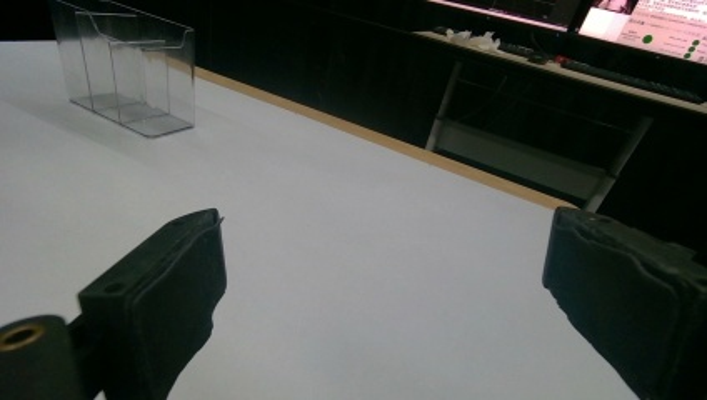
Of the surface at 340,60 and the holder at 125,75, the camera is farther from the surface at 340,60.
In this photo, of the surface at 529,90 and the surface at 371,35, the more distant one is the surface at 529,90.
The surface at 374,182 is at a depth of 38 cm.
